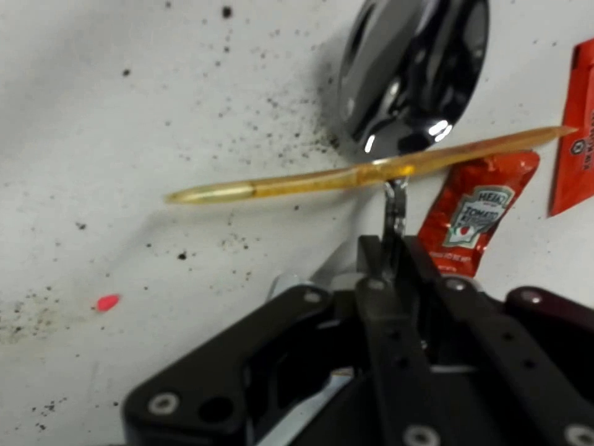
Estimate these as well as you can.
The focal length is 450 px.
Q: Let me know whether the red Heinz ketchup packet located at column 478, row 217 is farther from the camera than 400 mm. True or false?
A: False
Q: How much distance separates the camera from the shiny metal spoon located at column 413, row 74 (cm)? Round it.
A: 13 cm
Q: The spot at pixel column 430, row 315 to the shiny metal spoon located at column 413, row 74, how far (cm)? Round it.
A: 7 cm
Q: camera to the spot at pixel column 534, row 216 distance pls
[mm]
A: 218 mm
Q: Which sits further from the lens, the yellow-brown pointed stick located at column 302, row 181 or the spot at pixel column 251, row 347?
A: The yellow-brown pointed stick located at column 302, row 181
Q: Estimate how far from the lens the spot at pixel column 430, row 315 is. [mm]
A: 131 mm
